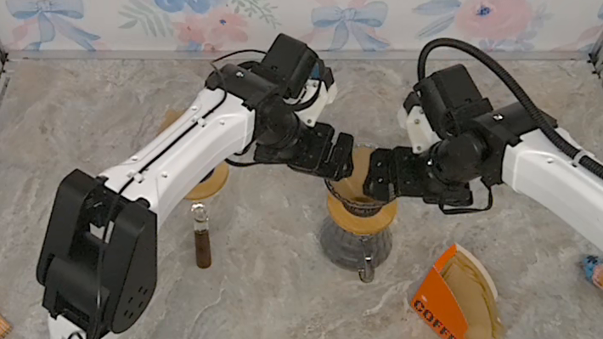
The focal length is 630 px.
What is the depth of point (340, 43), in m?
1.28
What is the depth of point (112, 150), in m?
1.10
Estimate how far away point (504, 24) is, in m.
1.25
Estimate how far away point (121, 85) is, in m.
1.20
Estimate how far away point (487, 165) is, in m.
0.66
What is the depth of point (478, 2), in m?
1.20
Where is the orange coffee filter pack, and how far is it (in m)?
(459, 302), 0.865 m
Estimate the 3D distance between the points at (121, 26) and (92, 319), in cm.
78.2
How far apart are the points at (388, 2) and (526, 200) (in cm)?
66.4
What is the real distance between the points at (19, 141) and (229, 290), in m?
0.47
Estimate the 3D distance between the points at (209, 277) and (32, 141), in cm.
41.9
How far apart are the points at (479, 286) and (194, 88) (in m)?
0.62
